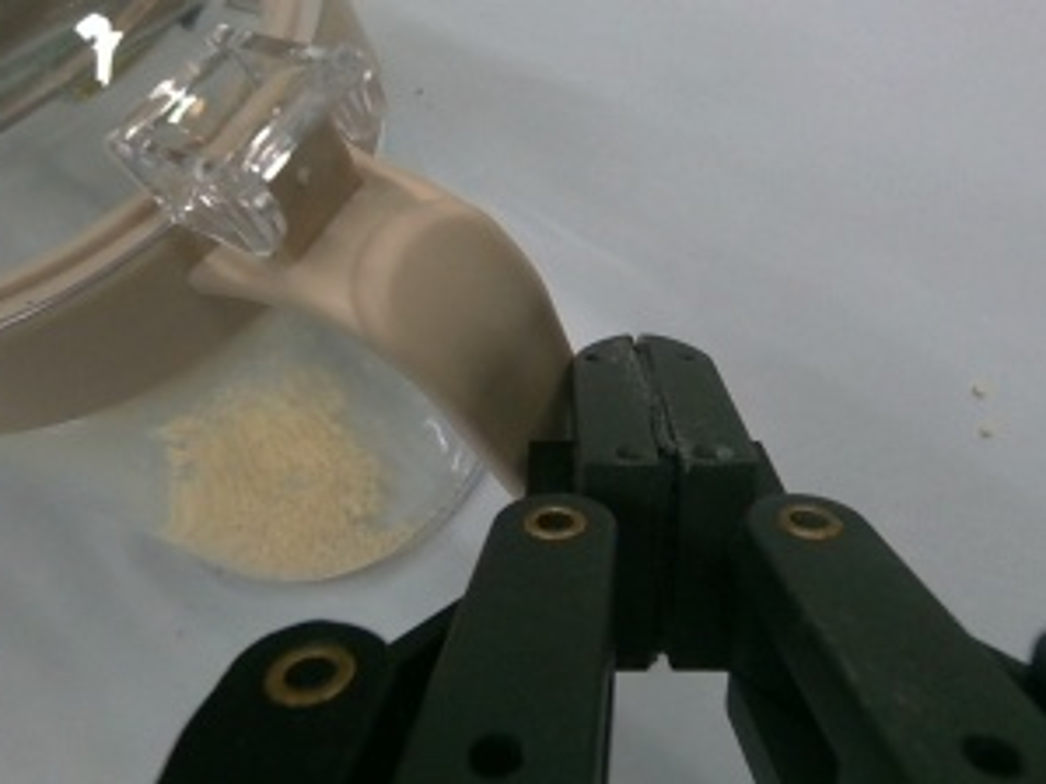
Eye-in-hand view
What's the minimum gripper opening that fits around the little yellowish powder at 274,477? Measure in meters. roughly 0.046 meters
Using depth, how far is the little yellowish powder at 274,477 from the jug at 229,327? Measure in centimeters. 8.8 centimeters or so.
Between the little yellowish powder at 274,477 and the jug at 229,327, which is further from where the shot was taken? The little yellowish powder, it's more distant.
